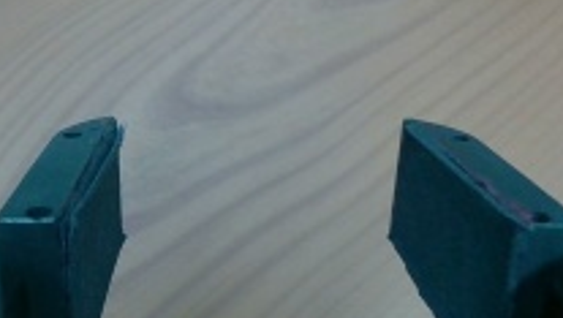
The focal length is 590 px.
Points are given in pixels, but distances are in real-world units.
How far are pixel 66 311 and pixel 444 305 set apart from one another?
0.056 m

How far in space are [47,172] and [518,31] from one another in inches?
7.42

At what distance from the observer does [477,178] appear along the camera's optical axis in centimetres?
8.8

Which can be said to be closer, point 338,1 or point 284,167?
point 284,167

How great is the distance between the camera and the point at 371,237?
185 millimetres

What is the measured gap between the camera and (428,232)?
98mm

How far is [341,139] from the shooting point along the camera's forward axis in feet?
0.643

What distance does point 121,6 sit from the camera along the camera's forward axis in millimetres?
204

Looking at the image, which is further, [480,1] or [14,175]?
[480,1]

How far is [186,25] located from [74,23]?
4.0 cm

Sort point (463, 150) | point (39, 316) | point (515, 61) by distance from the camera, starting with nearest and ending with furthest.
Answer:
point (39, 316) < point (463, 150) < point (515, 61)

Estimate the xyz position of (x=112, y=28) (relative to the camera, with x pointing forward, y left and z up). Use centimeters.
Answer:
(20.1, 6.0, 4.6)

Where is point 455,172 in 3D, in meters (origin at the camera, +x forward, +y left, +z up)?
(0.090, -0.025, -0.002)

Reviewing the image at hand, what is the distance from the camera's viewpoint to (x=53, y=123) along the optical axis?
0.185 metres

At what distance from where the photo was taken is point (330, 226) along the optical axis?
18.5cm

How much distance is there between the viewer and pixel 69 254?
0.238 feet

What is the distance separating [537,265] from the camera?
0.258ft

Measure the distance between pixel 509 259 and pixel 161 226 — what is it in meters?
0.119

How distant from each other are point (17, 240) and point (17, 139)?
0.124 m

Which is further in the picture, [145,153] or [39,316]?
[145,153]

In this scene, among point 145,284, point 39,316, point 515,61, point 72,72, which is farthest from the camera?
point 515,61

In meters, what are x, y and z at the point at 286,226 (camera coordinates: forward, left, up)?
(0.183, -0.001, -0.021)
